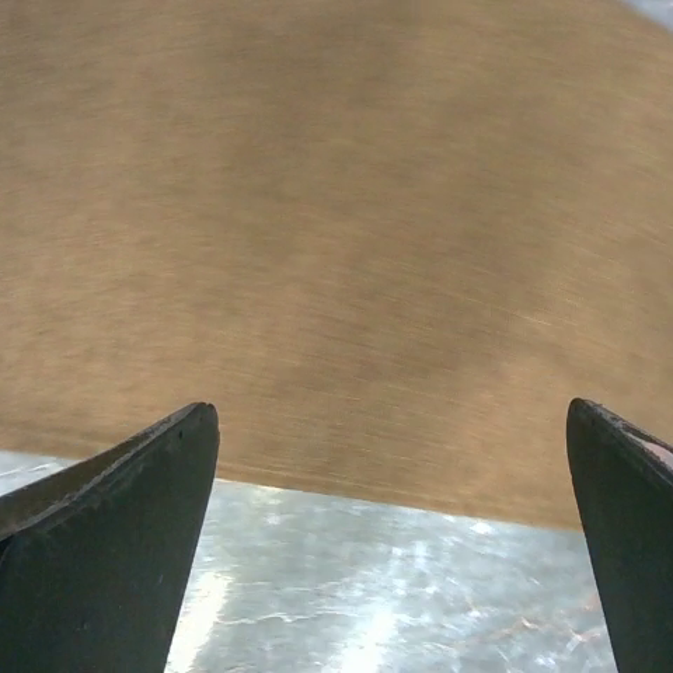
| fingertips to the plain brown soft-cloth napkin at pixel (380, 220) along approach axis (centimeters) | 11 |
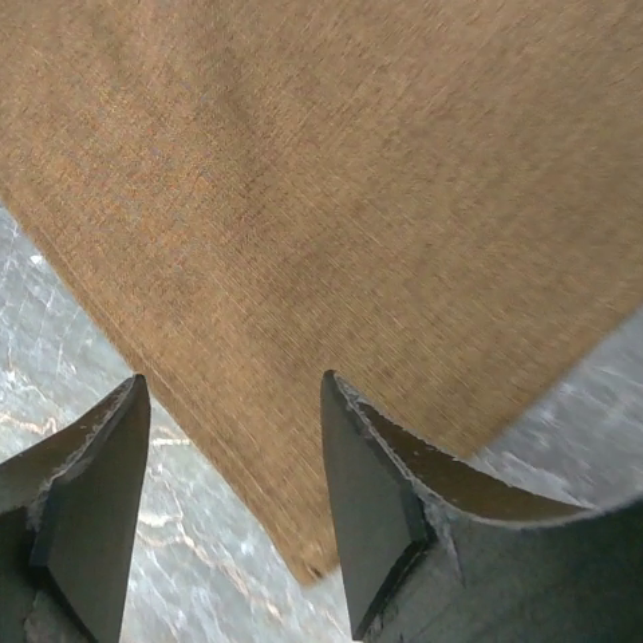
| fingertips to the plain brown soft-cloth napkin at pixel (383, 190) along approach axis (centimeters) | 9 |
